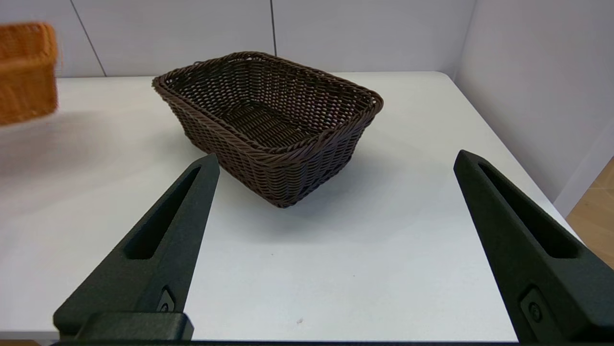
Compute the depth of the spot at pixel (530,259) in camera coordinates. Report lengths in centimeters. 7.9 cm.
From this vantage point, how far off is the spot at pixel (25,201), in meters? 0.409 m.
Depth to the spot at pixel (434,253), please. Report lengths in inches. 12.8 in.
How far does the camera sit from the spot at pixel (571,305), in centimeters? 6.6 cm.
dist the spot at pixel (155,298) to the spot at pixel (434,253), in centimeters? 31.1 cm.
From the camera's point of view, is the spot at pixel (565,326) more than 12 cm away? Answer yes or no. No.
